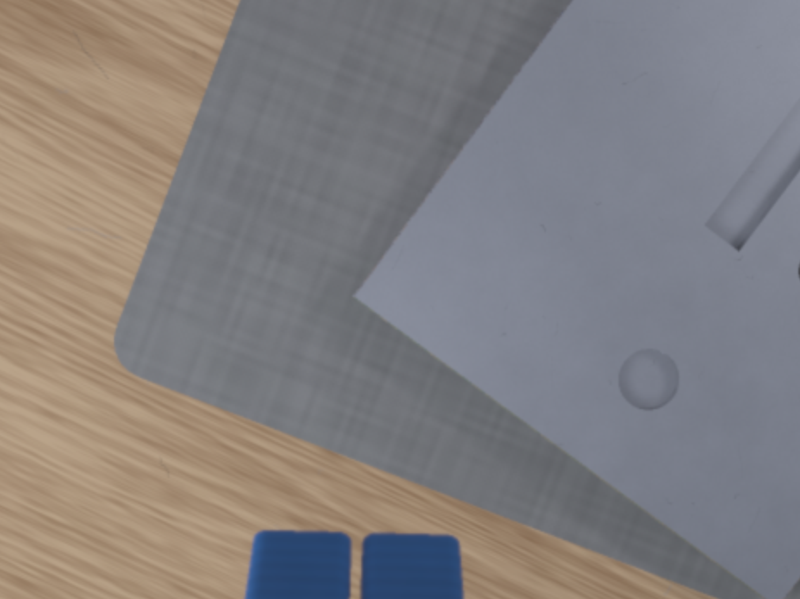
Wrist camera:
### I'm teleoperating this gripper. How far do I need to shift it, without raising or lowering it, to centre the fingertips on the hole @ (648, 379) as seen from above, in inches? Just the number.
3.2

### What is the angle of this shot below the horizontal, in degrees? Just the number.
87

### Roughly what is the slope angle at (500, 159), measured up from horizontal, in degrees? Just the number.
0

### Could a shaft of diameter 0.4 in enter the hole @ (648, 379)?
Yes

